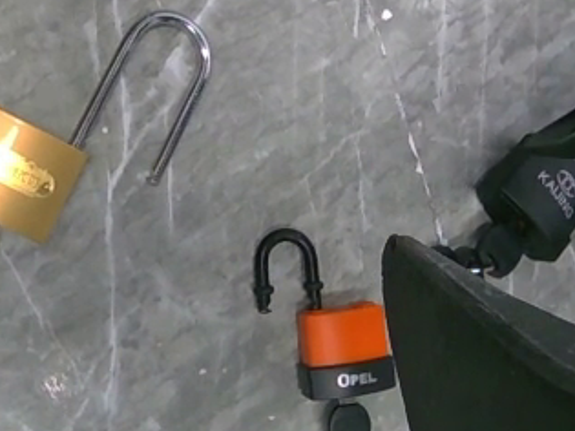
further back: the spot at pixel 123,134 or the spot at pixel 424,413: the spot at pixel 123,134
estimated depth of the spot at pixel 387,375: 367 mm
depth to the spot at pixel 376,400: 391 mm
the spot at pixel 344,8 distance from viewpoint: 375 mm
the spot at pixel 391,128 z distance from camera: 389 mm
